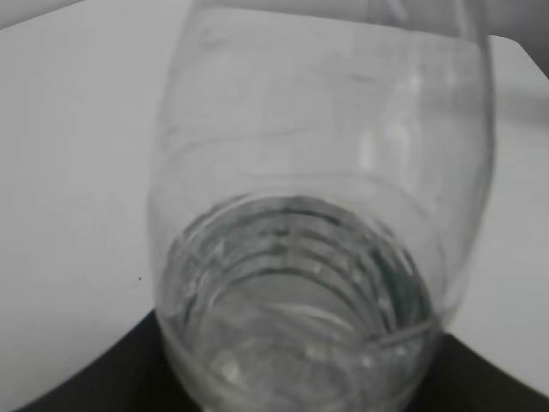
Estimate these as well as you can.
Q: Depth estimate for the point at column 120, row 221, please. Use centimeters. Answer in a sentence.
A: The depth of the point at column 120, row 221 is 23.3 centimeters.
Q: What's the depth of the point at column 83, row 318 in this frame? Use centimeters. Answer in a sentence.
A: The z-distance from the camera to the point at column 83, row 318 is 18.2 centimeters.
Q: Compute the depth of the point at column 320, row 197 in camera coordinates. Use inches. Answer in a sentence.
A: From the viewpoint of this photo, the point at column 320, row 197 is 10.1 inches away.
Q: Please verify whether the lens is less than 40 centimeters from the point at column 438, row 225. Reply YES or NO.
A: YES
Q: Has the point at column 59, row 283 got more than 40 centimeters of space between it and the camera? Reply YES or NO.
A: NO
